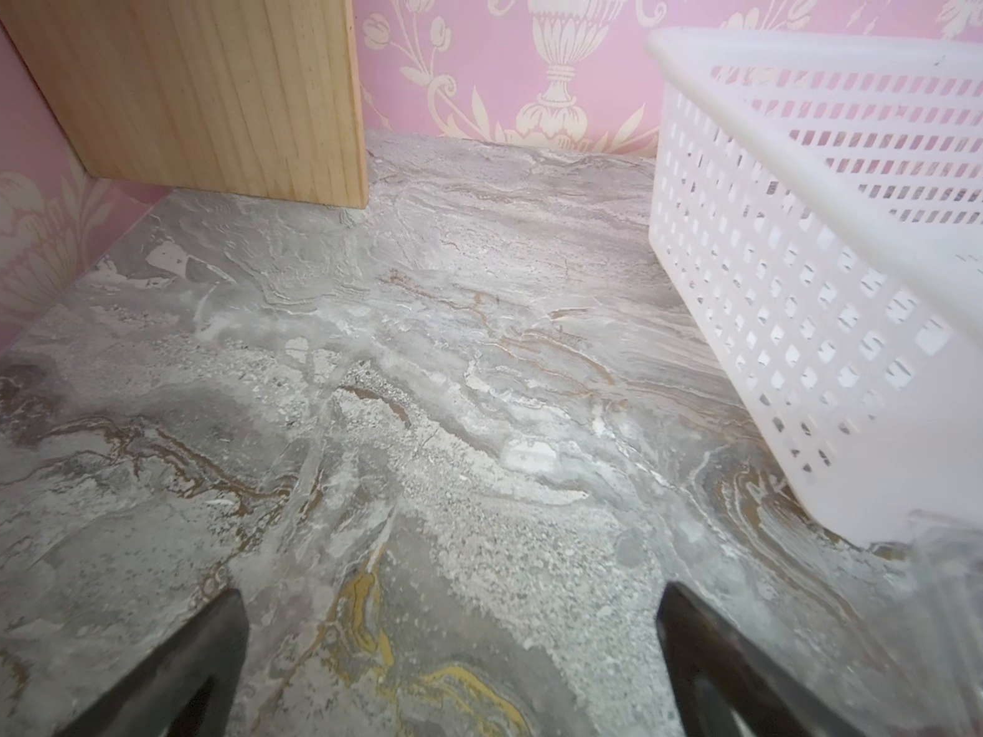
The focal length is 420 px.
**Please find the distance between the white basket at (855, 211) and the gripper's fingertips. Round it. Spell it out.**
five inches

